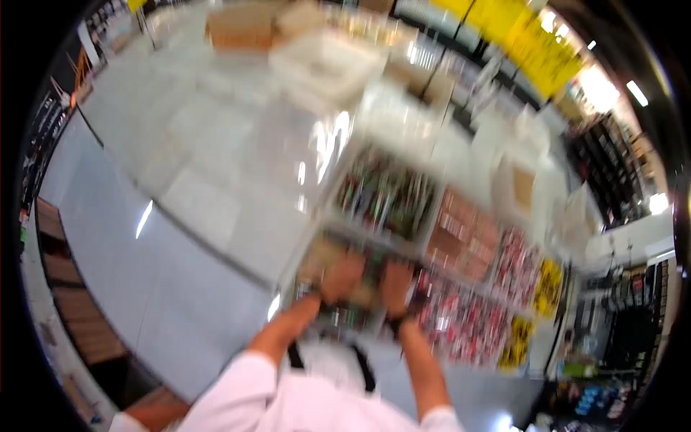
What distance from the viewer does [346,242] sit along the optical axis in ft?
2.307

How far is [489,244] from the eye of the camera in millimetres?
677

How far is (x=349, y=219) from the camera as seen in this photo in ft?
2.041

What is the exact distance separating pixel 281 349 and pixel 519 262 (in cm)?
83.0

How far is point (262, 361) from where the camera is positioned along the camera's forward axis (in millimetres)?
262

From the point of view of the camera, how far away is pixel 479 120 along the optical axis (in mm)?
842

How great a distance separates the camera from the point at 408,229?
0.639 metres

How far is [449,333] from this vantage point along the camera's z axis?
2.119 feet

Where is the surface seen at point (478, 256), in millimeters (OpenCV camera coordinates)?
(425, 122, 666)

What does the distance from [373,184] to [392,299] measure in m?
0.326

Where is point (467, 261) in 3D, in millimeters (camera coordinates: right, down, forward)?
(377, 136, 664)

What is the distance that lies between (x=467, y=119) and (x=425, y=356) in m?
0.974

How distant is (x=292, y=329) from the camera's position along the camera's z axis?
0.365 meters

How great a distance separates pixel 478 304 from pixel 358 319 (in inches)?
17.94

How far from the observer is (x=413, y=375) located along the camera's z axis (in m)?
0.366

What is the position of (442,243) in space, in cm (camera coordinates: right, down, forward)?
(27.2, 7.0, 64.6)
